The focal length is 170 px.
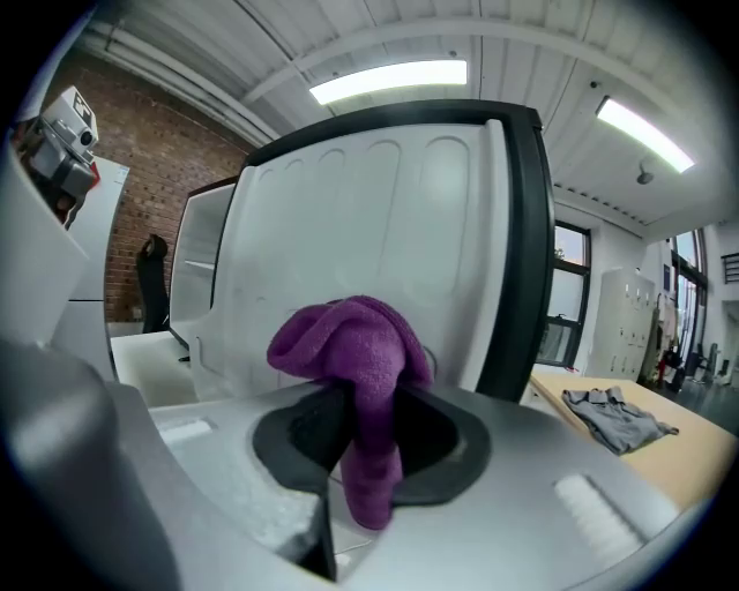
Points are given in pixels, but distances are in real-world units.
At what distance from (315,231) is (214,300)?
0.20m

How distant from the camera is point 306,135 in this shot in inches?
6.43

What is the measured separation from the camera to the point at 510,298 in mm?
96

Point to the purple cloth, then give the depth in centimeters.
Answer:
[352,371], 8.6 centimeters

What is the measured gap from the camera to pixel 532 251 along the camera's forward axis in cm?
8.9

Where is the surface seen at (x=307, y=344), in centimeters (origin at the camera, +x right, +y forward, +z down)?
(-3.6, 9.0, 2.9)

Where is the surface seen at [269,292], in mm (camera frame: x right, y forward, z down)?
(-119, 181, 1)

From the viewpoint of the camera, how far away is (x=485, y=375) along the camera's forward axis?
0.10 m

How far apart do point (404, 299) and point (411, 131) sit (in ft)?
0.51

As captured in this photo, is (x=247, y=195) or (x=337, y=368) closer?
(x=337, y=368)

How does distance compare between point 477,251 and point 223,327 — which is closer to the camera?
point 477,251

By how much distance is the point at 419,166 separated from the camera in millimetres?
124

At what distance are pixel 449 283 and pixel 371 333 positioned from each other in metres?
0.07

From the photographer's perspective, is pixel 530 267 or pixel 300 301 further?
pixel 300 301

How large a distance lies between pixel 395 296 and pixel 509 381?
104 millimetres

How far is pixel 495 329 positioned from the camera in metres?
0.10

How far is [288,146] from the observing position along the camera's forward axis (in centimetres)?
17.8

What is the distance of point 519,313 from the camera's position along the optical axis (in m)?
0.09
